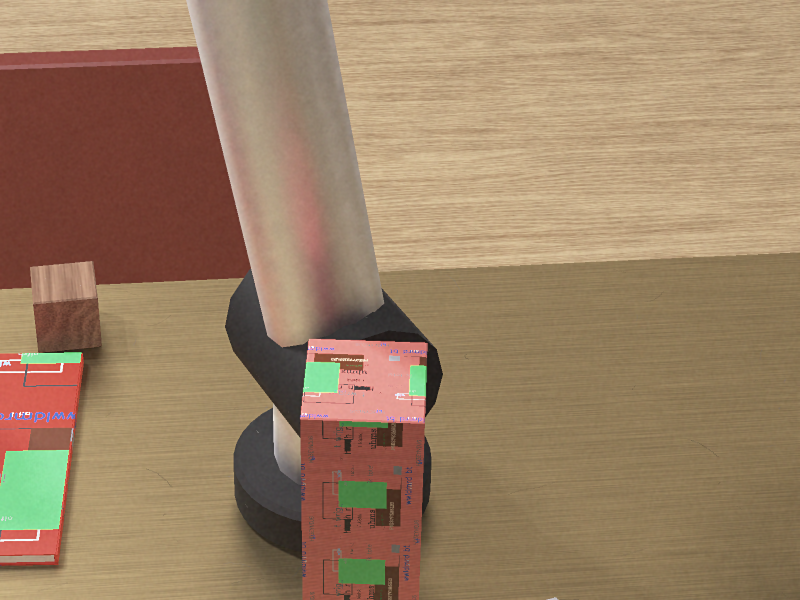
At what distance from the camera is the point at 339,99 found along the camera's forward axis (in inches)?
46.10

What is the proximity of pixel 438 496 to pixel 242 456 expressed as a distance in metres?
0.14

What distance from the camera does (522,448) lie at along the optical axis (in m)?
1.43

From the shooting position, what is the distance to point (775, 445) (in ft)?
4.71

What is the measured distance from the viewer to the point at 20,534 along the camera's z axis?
52.53 inches

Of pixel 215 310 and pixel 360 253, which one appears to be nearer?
pixel 360 253

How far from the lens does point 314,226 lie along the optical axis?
120.0 centimetres

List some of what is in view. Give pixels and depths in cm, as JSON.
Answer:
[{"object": "box", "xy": [362, 469], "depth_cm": 115.7}]

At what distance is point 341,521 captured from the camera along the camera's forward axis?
118.1cm

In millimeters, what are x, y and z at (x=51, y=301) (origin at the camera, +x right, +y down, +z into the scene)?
(-251, 1, 1477)

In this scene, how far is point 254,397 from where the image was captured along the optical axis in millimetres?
1466

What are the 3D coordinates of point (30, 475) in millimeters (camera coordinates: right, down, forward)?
(-248, 118, 1380)

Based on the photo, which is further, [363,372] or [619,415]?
[619,415]

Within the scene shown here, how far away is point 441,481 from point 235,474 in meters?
0.14

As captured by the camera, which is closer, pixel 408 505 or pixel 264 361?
pixel 408 505

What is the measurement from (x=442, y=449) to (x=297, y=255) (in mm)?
264

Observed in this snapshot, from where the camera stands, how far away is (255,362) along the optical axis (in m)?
1.30

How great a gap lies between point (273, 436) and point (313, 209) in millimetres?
238
